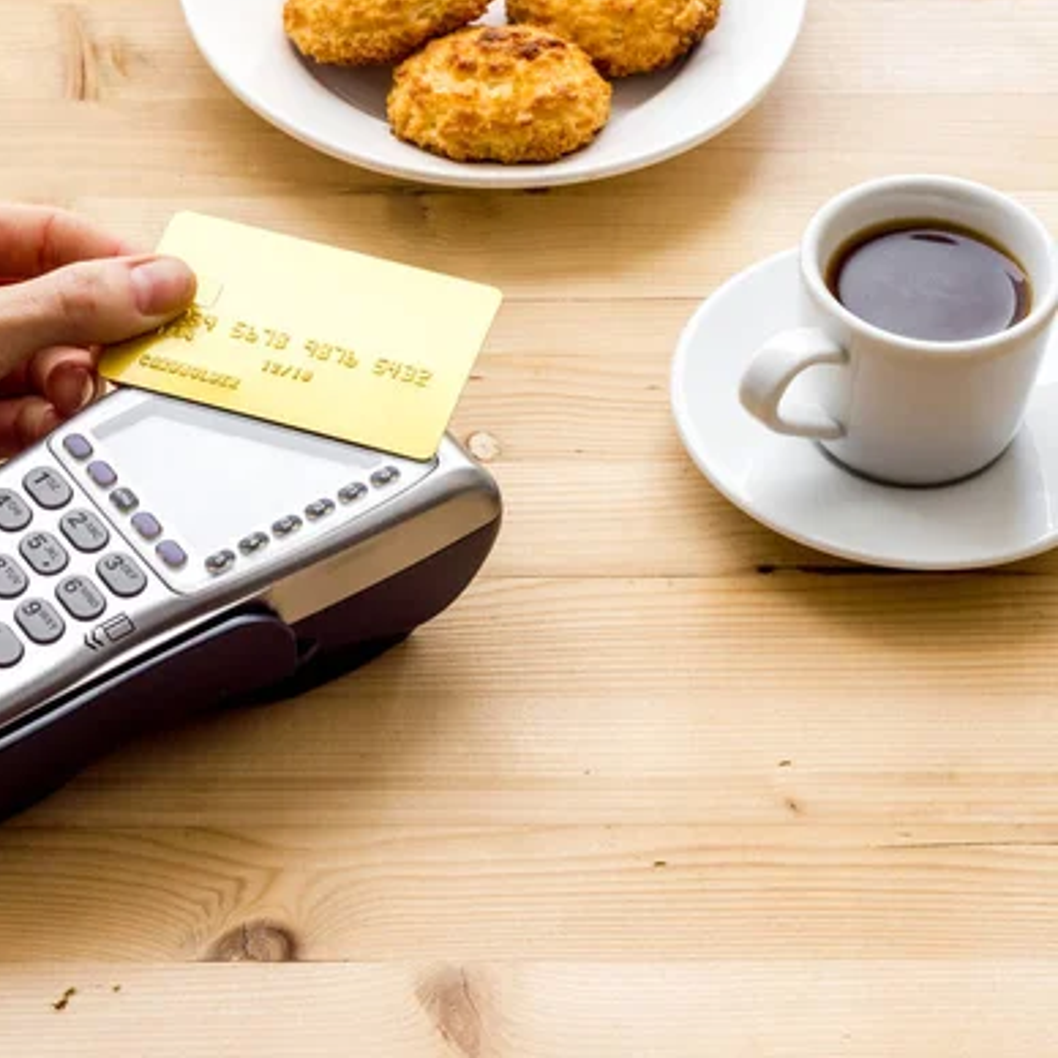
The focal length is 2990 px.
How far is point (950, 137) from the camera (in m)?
0.88
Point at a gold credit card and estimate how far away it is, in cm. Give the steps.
Pixel: (312, 336)
Opposite edges: (110, 347), (473, 361)
Apparent span = √((473 - 110)² + (361 - 347)²) = 363 px
Physical span ≈ 9.1 cm
Distance = focal length × physical span / apparent span = 2990 × 9.1 / 363 = 75.0 cm
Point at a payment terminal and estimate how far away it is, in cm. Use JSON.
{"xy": [118, 601], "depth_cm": 69.9}
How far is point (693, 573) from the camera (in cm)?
77.6
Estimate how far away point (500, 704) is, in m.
0.75
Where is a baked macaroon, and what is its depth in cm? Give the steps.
Pixel: (500, 96)
Opposite edges: (388, 96), (612, 96)
Apparent span = 612 - 388 = 224 px
Physical span ≈ 6.4 cm
Distance = focal length × physical span / apparent span = 2990 × 6.4 / 224 = 85.4 cm
